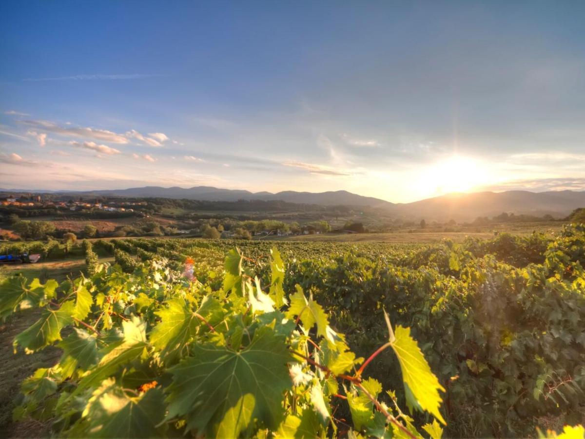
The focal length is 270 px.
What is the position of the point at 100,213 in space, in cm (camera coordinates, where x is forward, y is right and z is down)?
(7906, -5597, -164)

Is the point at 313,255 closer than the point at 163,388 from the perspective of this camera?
No

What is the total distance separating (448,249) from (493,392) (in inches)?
150

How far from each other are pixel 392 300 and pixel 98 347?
529 cm

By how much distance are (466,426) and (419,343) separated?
1214 mm

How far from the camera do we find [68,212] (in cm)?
7500

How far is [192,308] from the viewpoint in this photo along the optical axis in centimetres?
148

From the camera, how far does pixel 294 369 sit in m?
1.06

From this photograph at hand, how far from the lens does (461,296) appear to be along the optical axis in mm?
4543

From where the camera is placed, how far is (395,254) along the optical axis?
1068 cm

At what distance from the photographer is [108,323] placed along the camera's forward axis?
83.2 inches

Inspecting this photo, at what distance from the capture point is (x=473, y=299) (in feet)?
14.4

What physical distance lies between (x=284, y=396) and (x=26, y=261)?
48410mm

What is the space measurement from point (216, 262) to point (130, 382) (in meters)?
16.4

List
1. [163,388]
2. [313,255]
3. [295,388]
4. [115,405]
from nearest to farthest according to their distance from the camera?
[115,405] → [163,388] → [295,388] → [313,255]

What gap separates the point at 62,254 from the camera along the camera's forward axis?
38.6 meters

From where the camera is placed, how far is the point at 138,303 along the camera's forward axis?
257 centimetres

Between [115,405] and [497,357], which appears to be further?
[497,357]

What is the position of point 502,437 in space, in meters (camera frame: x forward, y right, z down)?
(3.96, 3.07, 3.19)

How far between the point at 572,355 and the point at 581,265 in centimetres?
319

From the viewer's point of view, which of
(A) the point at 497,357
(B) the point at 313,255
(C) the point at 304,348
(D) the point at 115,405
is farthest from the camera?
(B) the point at 313,255

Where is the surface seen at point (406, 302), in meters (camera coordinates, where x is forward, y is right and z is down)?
(5.35, 2.26, 1.63)

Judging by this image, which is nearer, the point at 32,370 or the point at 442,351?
the point at 442,351
